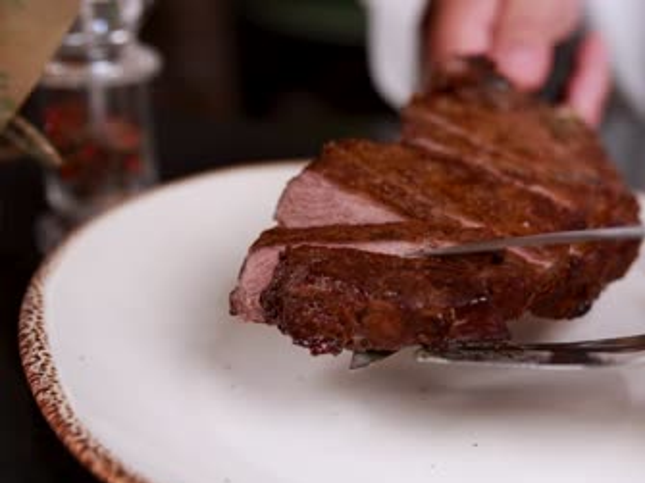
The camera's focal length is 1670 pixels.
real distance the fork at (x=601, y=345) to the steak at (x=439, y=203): 6.5 cm
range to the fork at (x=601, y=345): 48.9 cm
